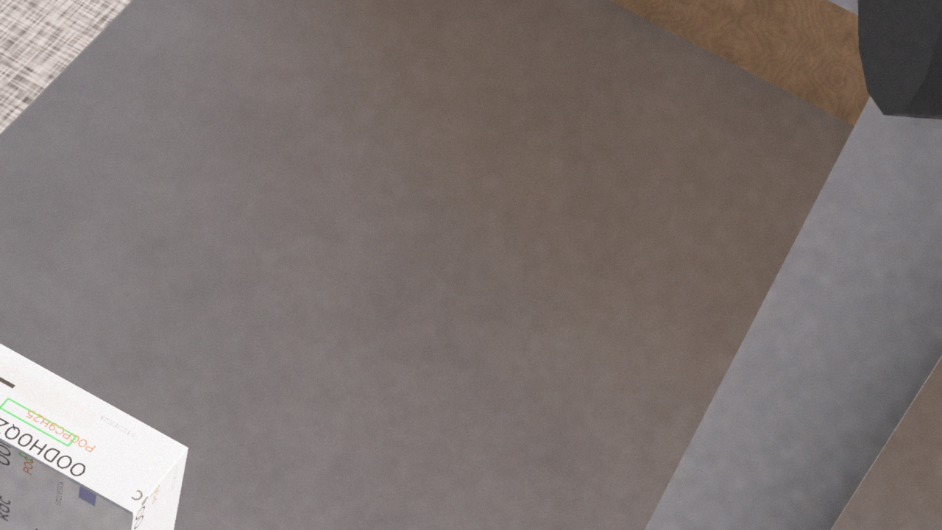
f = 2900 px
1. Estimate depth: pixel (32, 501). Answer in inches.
The camera is 43.4 in from pixel (32, 501).
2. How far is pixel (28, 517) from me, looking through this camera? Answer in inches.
43.7 in, roughly.
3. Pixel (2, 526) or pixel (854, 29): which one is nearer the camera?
pixel (2, 526)
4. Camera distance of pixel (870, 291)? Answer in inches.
Estimated at 28.2 in.
